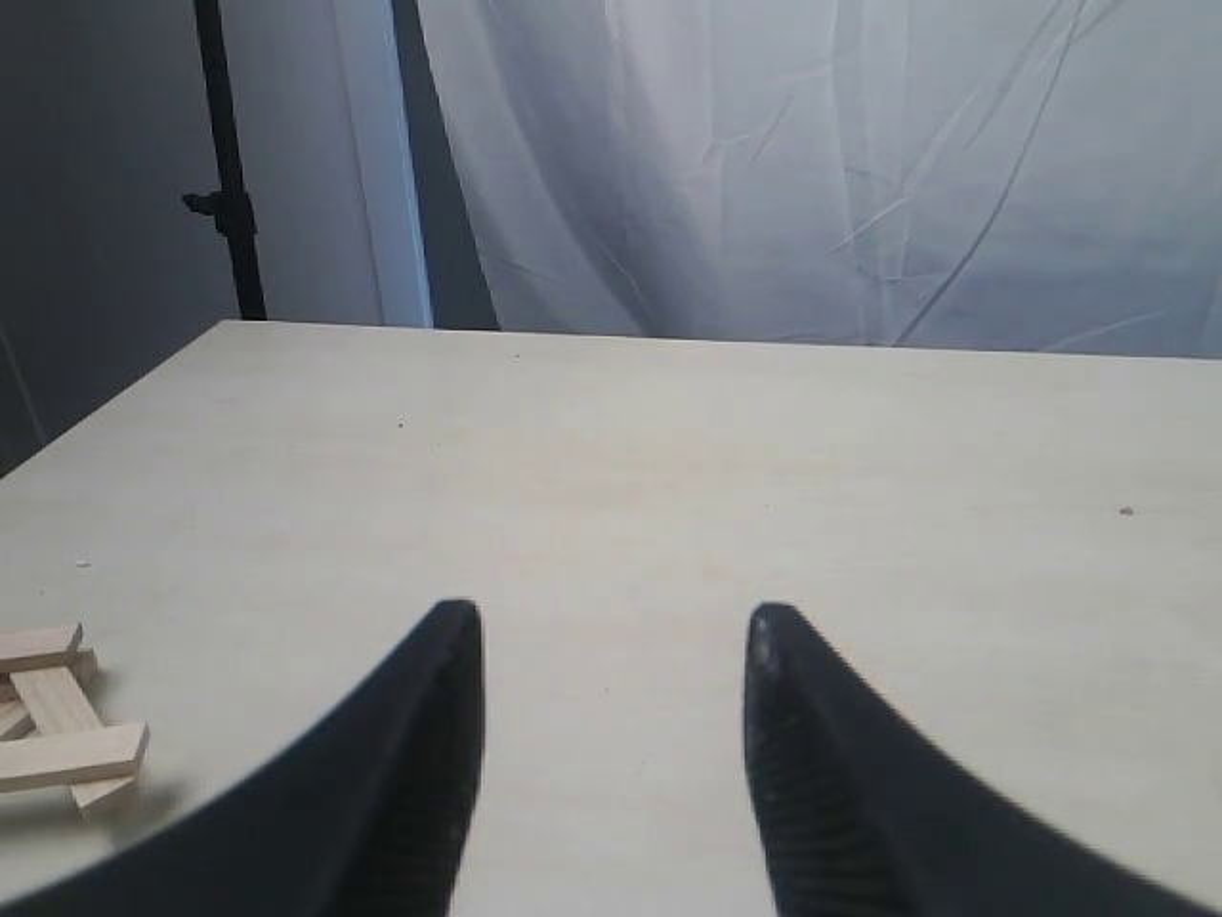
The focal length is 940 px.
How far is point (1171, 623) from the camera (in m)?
0.40
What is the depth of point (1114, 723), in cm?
35.6
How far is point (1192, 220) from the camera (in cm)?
72.5
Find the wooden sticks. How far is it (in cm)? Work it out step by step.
Position in the image: (75, 755)
Opposite edges: (69, 733), (77, 784)
Span in pixels = √((77 − 69)² + (784 − 733)²) = 52 px
Real span ≈ 1.8 cm
Depth = focal length × real span ÷ span in pixels = 940 × 1.8 ÷ 52 = 32.5 cm
